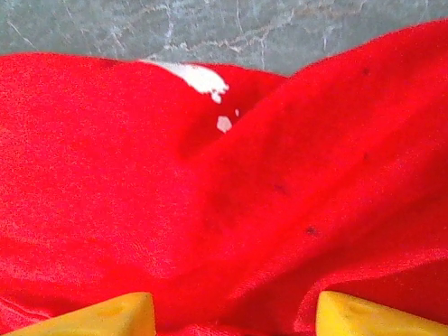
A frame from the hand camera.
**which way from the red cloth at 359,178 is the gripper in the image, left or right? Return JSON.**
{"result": "left"}

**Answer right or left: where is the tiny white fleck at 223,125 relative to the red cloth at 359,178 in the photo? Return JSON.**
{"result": "left"}

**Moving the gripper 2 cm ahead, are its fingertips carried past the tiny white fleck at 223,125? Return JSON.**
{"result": false}

